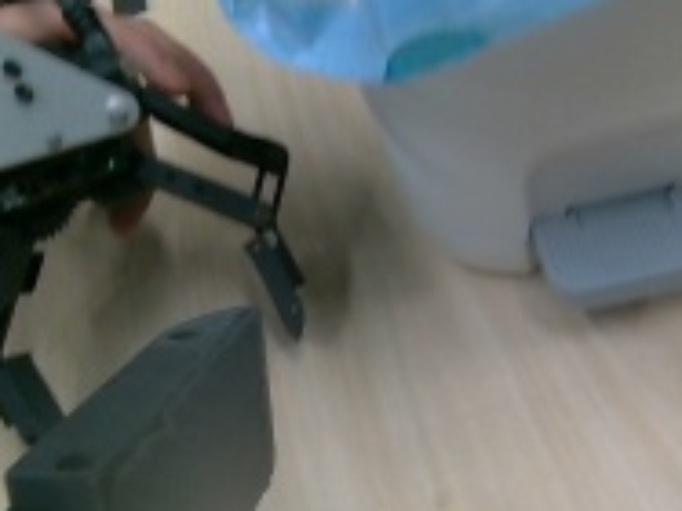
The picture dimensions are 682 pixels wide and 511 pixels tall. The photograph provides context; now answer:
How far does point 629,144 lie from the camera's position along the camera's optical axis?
25.1 centimetres

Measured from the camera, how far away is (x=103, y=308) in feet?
1.16

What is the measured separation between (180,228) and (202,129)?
0.09 meters

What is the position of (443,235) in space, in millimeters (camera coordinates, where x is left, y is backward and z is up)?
(-40, -306, 8)

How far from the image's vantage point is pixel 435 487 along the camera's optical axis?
0.841 ft

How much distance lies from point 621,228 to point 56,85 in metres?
0.18

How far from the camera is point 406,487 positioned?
26.0 cm

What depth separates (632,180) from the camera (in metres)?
0.27

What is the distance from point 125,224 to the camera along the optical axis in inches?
13.62

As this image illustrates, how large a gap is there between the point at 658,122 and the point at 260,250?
146 millimetres

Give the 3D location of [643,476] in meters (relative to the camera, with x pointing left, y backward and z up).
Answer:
(-0.096, -0.237, -0.070)

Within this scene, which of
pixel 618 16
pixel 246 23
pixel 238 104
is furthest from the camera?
pixel 238 104

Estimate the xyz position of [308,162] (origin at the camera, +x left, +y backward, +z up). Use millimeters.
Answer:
(13, -384, 43)

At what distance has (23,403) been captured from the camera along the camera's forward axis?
286 mm

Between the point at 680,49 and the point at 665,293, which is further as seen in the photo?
the point at 665,293

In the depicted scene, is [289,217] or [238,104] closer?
[289,217]

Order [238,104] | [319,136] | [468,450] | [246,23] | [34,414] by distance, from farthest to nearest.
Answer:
[238,104], [319,136], [34,414], [468,450], [246,23]

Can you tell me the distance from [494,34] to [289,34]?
0.227 ft

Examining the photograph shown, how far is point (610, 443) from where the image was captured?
0.813 feet

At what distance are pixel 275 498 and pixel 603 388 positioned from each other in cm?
11.7

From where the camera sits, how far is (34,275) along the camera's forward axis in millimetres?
300

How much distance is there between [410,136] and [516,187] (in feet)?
0.13

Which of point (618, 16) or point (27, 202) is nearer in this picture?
point (618, 16)
